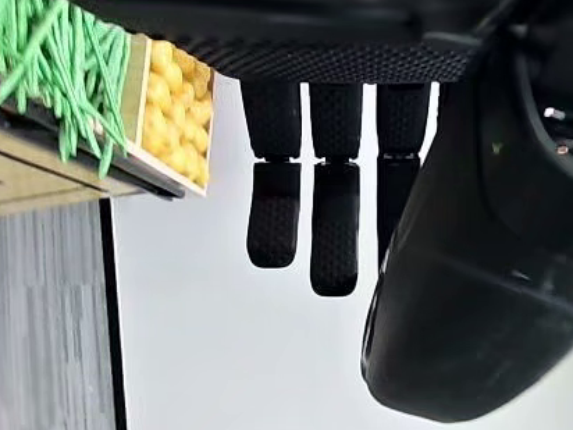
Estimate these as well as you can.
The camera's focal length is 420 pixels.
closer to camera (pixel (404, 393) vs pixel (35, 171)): pixel (404, 393)
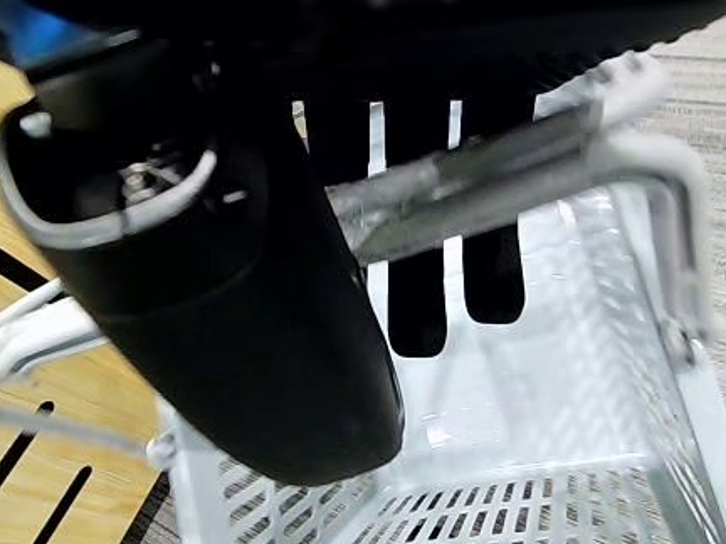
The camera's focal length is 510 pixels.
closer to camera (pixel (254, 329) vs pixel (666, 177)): pixel (254, 329)
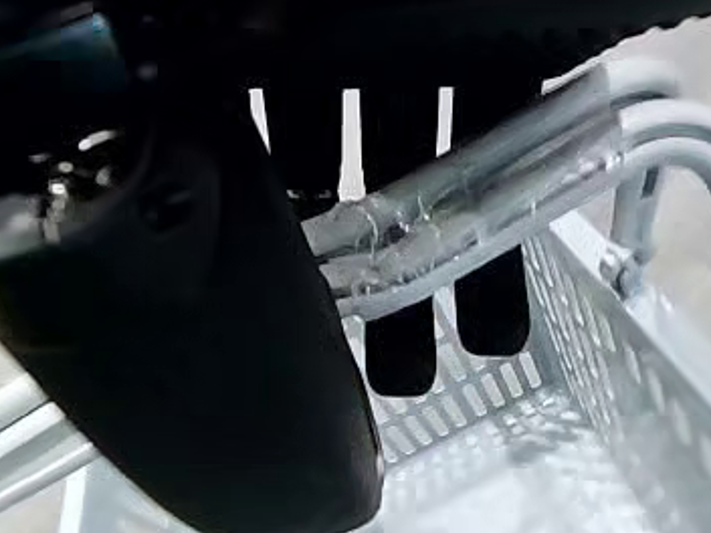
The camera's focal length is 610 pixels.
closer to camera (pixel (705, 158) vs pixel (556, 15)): pixel (556, 15)
